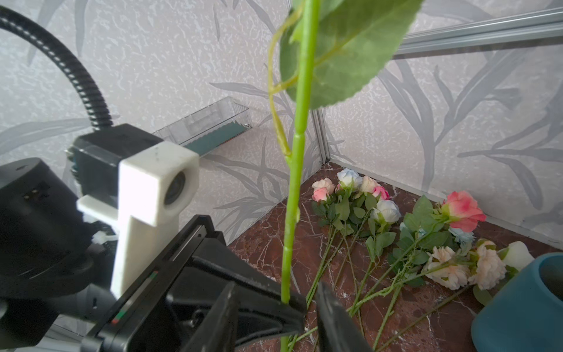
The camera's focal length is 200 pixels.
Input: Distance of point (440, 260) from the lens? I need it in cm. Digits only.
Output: 40.3
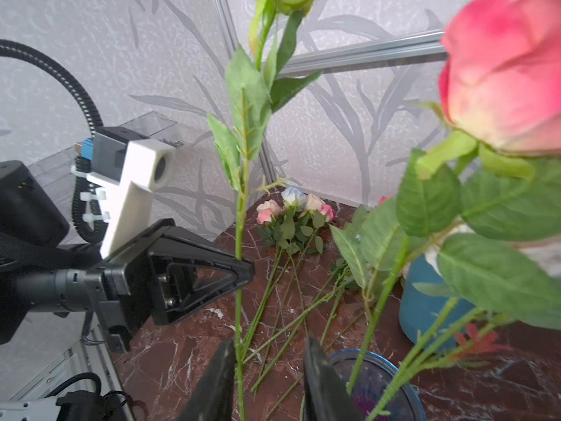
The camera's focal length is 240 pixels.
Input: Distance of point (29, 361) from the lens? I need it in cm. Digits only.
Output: 54.0
